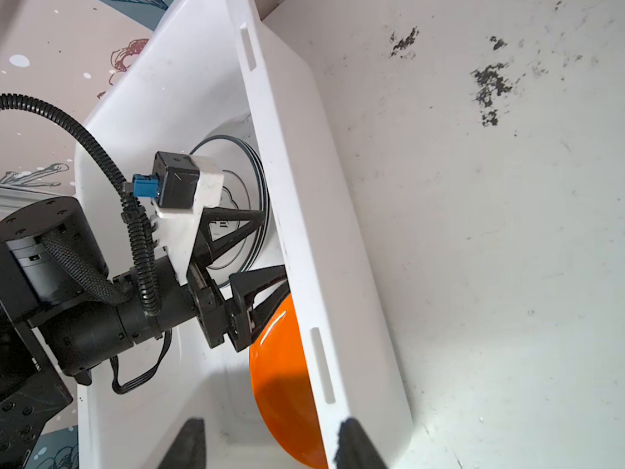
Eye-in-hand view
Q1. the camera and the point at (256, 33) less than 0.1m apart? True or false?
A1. false

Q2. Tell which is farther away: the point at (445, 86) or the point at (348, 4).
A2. the point at (348, 4)

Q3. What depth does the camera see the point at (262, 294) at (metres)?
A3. 0.377m

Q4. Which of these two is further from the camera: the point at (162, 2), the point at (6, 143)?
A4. the point at (6, 143)

